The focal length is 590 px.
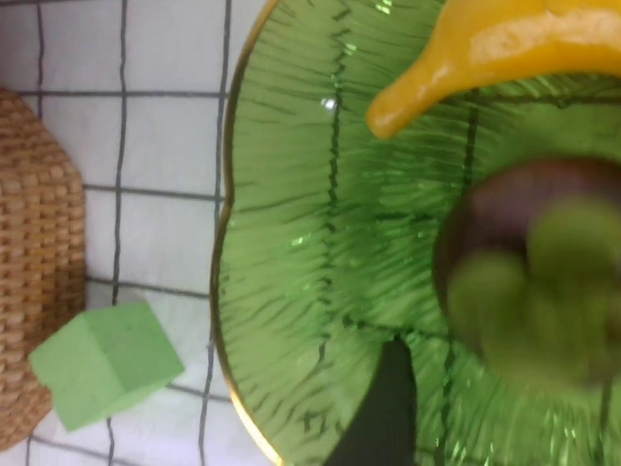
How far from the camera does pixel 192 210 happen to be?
0.787 feet

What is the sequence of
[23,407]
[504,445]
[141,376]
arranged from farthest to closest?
[23,407], [141,376], [504,445]

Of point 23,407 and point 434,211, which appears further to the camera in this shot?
point 23,407

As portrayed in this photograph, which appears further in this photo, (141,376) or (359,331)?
(141,376)

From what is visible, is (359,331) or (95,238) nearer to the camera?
(359,331)

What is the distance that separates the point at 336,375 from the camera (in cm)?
20.2

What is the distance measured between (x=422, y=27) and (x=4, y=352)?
0.192 meters

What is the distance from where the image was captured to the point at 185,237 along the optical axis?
0.242 m

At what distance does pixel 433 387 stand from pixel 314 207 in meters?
0.072

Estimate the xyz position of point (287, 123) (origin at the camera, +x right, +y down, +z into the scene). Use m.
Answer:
(-0.007, -0.035, 0.190)

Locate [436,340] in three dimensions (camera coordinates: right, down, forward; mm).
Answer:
(42, 36, 192)

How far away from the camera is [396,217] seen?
19.6cm

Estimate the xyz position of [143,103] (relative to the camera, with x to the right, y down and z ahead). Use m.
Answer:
(-0.069, -0.053, 0.249)

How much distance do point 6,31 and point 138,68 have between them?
0.262 feet

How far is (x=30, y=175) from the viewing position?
241 millimetres

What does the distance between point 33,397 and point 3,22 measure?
0.558 ft

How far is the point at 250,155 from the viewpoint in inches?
7.43

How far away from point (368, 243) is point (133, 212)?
0.356 ft

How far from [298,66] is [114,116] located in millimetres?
107

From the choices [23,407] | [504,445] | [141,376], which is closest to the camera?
[504,445]

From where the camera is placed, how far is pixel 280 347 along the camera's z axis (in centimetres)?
19.8

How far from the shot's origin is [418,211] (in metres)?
0.193

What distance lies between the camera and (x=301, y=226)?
0.199m
